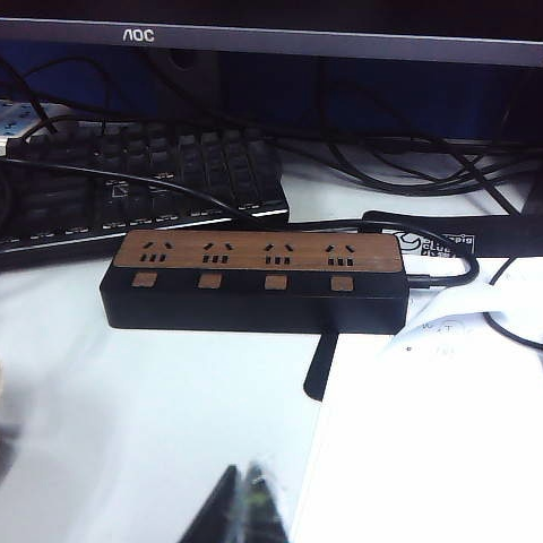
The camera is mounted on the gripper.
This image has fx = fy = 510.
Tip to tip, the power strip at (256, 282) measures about 7.6 inches.
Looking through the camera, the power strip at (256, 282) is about 12.8 inches away.
